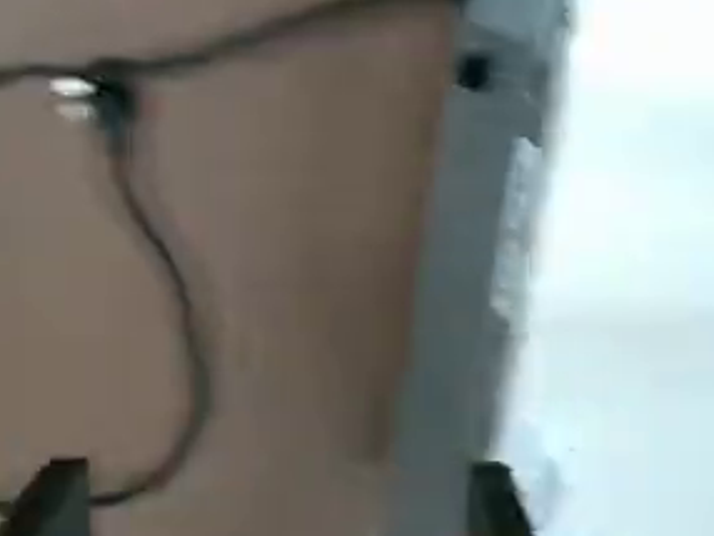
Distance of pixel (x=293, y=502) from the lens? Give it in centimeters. 54.2 centimeters
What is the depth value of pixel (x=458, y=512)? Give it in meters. 0.396 meters
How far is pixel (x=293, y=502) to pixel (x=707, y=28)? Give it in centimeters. 34.0 centimeters
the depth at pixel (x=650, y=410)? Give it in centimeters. 36.2 centimeters
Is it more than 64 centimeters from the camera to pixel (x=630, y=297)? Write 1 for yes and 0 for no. 0
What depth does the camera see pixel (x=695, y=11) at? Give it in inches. 12.5 inches
